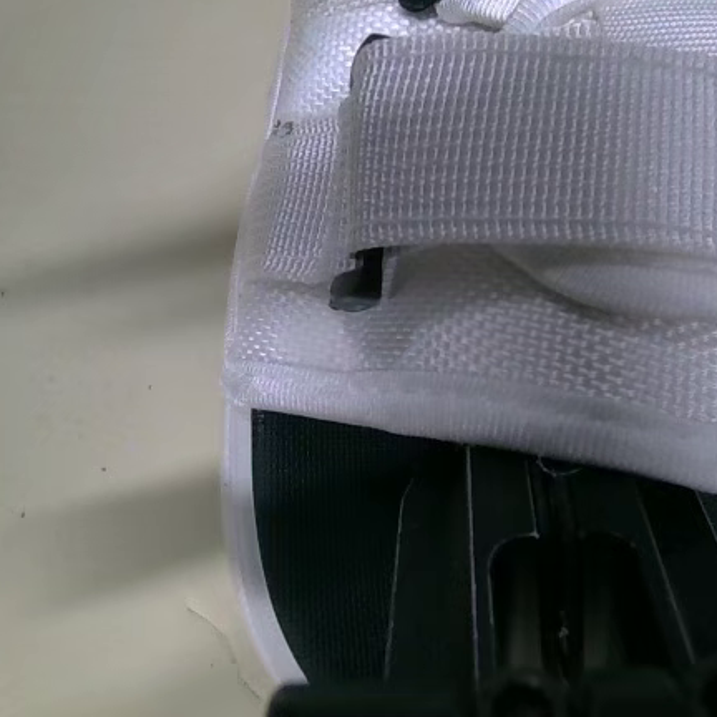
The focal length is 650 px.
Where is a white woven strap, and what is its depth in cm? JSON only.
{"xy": [485, 136], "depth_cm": 6.2}
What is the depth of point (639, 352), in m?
0.065
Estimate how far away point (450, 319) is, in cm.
7.0
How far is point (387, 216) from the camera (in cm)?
6.6
